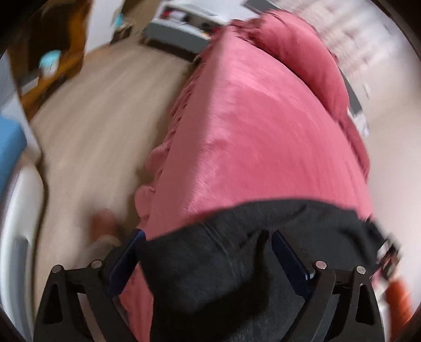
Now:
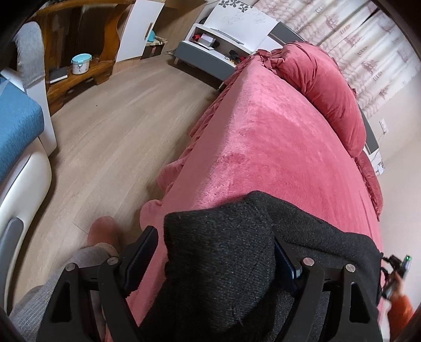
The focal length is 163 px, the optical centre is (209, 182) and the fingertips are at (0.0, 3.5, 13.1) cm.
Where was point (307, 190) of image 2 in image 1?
[289, 166]
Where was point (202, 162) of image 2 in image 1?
[188, 149]
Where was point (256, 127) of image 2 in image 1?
[236, 109]
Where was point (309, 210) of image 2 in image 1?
[291, 186]
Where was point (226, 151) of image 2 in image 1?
[209, 138]
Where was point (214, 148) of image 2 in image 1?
[196, 135]
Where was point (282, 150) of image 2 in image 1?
[263, 129]
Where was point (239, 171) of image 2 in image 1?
[223, 157]
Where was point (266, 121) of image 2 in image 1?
[246, 102]
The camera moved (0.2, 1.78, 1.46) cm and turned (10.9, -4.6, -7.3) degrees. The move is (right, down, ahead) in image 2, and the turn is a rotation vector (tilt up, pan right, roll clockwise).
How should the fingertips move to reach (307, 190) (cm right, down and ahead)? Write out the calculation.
Same point in image 1: (289, 166)
Lens distortion: too large to triangulate
Depth by eye: about 16.2 cm
Right of the camera: about 11.4 cm
Down from the camera: about 0.9 cm
From the fingertips = (right, down, depth) - fingertips = (11.4, 0.9, 16.2) - (0.0, 3.5, 13.1) = (11.4, -2.6, 3.1) cm
Would closing now pinch that exact spot? no
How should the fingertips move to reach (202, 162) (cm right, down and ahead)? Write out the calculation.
Same point in image 1: (188, 149)
Lens distortion: too large to triangulate
Depth by eye: about 17.7 cm
Right of the camera = (x - centre x) * depth / focal length = (202 - 209) * 17.7 / 163 = -0.8 cm
Down from the camera = (y - centre y) * depth / focal length = (162 - 182) * 17.7 / 163 = -2.2 cm
From the fingertips = (right, down, depth) - fingertips = (-0.8, -2.2, 17.7) - (0.0, 3.5, 13.1) = (-0.8, -5.7, 4.6) cm
Would closing now pinch that exact spot? no
